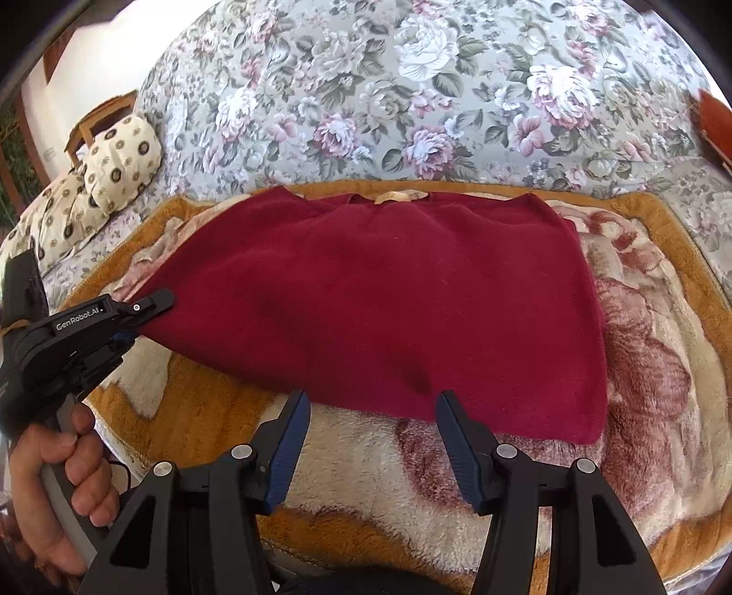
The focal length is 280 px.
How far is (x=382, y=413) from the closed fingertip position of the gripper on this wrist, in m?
0.04

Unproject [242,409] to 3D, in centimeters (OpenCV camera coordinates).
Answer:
(-9.2, 6.2, 18.6)

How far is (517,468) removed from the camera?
6.5 centimetres

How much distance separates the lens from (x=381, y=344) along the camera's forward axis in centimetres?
17.4

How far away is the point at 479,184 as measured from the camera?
0.36 meters

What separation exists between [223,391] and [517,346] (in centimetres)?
21.3

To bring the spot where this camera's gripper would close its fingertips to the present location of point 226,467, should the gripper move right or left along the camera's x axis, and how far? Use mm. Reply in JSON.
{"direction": "left", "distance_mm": 42}

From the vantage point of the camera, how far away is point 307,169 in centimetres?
43.4

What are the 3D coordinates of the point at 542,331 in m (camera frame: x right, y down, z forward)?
(0.110, 0.004, 0.155)

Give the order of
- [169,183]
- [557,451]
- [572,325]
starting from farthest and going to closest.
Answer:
1. [169,183]
2. [572,325]
3. [557,451]

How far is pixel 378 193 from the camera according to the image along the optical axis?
1.260ft

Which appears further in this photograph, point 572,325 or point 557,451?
point 572,325

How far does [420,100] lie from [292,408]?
0.44m

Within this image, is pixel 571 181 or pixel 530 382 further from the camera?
pixel 571 181

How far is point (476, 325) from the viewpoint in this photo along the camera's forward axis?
16.8cm

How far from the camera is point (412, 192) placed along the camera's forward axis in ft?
1.19

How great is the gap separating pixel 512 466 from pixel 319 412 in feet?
0.44

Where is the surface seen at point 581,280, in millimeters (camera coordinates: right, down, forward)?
(163, -34, 170)

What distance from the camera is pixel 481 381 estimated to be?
5.89 inches

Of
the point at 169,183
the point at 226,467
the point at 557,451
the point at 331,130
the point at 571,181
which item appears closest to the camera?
the point at 226,467

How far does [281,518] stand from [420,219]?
0.25 meters

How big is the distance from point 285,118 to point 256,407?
0.48m

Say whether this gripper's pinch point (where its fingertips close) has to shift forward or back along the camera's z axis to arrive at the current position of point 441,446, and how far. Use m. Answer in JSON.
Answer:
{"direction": "forward", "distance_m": 0.022}

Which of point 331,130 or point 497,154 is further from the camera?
point 331,130

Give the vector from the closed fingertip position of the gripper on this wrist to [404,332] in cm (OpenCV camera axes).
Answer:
(2.1, -3.2, 4.6)

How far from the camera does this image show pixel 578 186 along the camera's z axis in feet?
0.99

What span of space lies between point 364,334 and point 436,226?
0.12m
